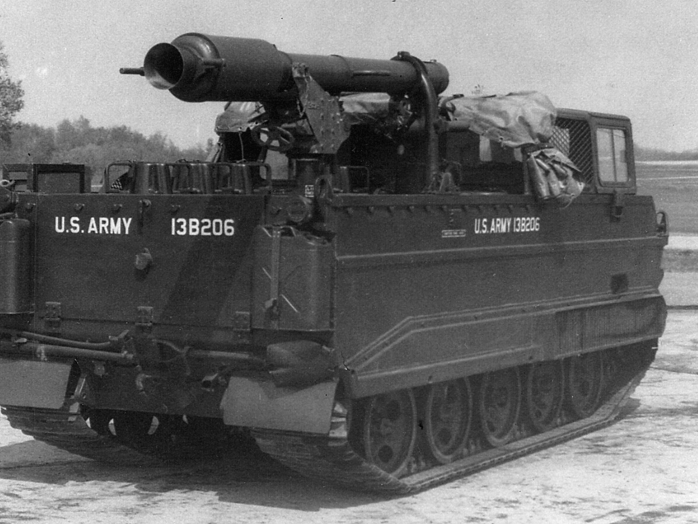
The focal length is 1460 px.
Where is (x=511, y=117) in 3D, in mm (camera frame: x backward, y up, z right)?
(-11207, 1105, 1246)

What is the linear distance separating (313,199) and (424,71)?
2.18 metres

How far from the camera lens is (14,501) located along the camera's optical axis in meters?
9.14

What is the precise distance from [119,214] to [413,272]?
194 centimetres

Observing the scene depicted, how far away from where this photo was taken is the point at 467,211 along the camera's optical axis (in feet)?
33.3

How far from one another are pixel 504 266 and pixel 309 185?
2446 mm

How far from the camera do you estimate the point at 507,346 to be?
10662mm

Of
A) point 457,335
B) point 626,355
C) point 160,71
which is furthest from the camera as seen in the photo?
point 626,355

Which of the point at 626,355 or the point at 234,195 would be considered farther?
the point at 626,355

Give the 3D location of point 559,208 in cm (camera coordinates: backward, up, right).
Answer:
(-1148, 42, 164)

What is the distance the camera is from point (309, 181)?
8941 millimetres

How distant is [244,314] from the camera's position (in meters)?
8.92

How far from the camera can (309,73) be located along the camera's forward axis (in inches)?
364

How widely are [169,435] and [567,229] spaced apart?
3533 millimetres

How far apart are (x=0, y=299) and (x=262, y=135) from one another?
2.52 meters

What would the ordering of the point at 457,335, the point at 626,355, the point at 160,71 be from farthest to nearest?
the point at 626,355, the point at 457,335, the point at 160,71

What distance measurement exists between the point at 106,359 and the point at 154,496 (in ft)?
3.06

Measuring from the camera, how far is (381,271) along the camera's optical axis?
9201 mm

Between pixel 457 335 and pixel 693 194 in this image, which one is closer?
pixel 457 335

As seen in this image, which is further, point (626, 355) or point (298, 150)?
point (626, 355)

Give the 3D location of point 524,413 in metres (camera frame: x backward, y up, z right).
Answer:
(-11.64, -1.20, 1.39)

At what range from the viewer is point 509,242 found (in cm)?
1073

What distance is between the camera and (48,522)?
337 inches
